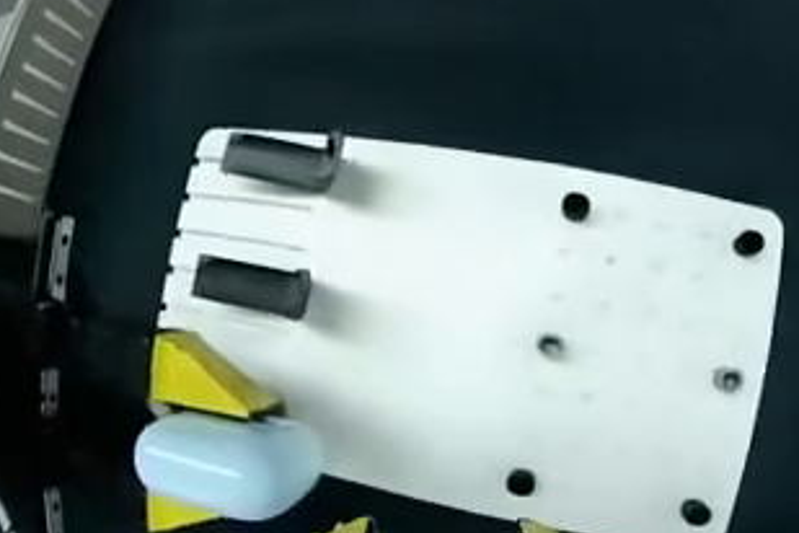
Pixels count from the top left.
In the real world, how wide is the white board at (443, 252)? No need to be exact.
Answer: 157 mm
